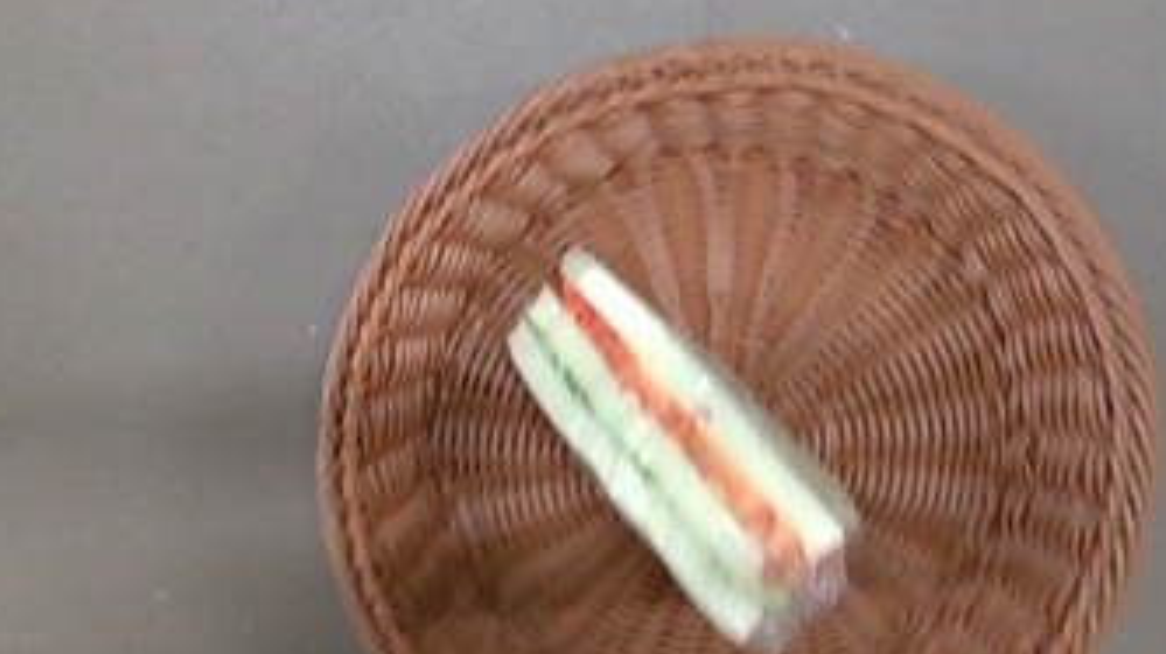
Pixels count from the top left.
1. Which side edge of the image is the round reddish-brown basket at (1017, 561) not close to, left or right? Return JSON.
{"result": "left"}
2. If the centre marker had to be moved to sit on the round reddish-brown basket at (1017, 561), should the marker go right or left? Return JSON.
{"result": "right"}
